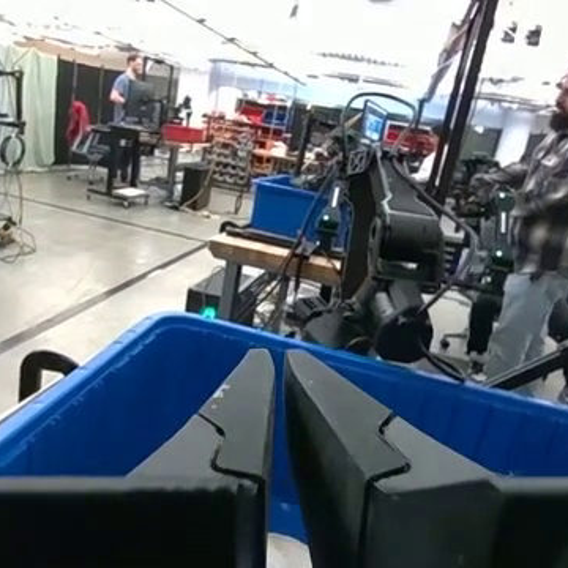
The displacement from the fingertips to the bin at [112, 411] in the end-effector frame is thirteen centimetres left, twenty-one centimetres down and thirty-one centimetres forward.
